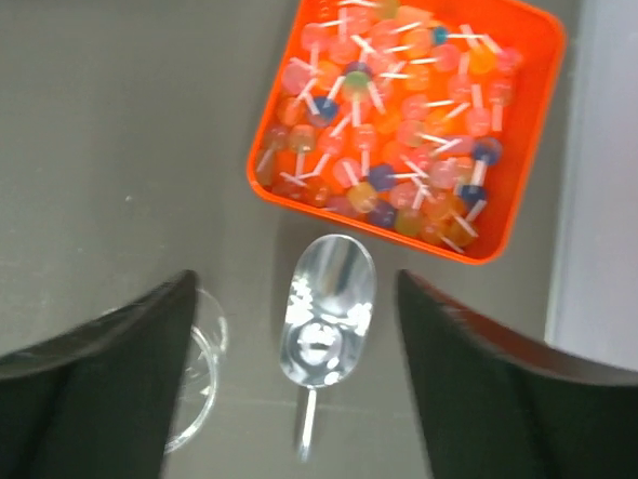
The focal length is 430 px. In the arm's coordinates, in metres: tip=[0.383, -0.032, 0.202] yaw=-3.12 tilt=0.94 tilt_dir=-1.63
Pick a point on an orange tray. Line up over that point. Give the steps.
Orange tray: at (454, 0)
Going straight down, the gripper lands at: (272, 263)
Gap right in the picture: about 0.129 m
Gap up in the picture: about 0.196 m
Picture right, in the arm's axes = (cos(yaw), sin(yaw)) = (cos(-3.12), sin(-3.12)) = (-1.000, -0.022)
Picture up, in the arm's axes = (-sin(yaw), cos(yaw)) = (0.022, -1.000)
Move = gap right * picture right + gap up * picture up = 0.129 * (-1.000, -0.022) + 0.196 * (0.022, -1.000) = (-0.125, -0.199) m
Target = tip + move = (0.383, -0.032) + (-0.125, -0.199) = (0.258, -0.231) m
Distance to move = sqrt((-0.125)^2 + (-0.199)^2) = 0.235 m
Lined up before moving (within 0.02 m)? 0.235 >= 0.02, so no
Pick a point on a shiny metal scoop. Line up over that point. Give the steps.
Shiny metal scoop: at (334, 279)
Going straight down, the gripper lands at: (272, 263)
Gap right in the picture: about 0.037 m
Gap up in the picture: about -0.008 m
Picture right, in the arm's axes = (cos(yaw), sin(yaw)) = (cos(-3.12), sin(-3.12)) = (-1.000, -0.022)
Picture up, in the arm's axes = (-sin(yaw), cos(yaw)) = (0.022, -1.000)
Move = gap right * picture right + gap up * picture up = 0.037 * (-1.000, -0.022) + (-0.008) * (0.022, -1.000) = (-0.037, 0.007) m
Target = tip + move = (0.383, -0.032) + (-0.037, 0.007) = (0.346, -0.025) m
Distance to move = sqrt((-0.037)^2 + 0.007^2) = 0.038 m
Lined up before moving (within 0.02 m)? 0.038 >= 0.02, so no
